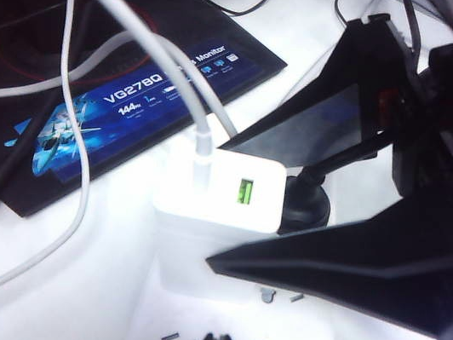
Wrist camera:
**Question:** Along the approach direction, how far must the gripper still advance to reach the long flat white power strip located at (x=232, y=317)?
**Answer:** Only counting the approach direction, the long flat white power strip located at (x=232, y=317) is forward of the fingertip plane by 7.5 cm.

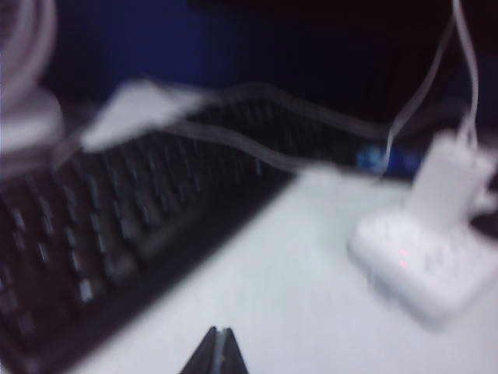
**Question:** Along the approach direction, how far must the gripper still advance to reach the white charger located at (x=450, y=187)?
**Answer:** Only counting the approach direction, the white charger located at (x=450, y=187) is forward of the fingertip plane by 18.2 cm.

